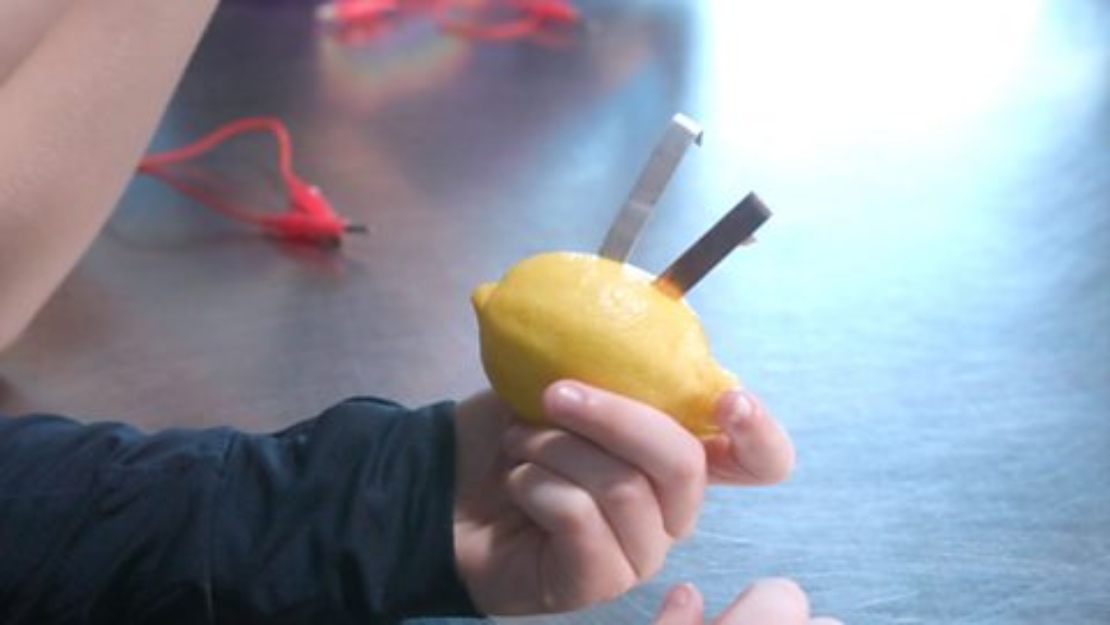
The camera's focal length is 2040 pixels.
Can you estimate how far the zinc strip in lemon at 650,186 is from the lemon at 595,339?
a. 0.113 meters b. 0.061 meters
b
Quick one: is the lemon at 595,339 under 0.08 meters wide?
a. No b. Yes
b
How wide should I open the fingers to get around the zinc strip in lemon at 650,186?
0.010 meters.
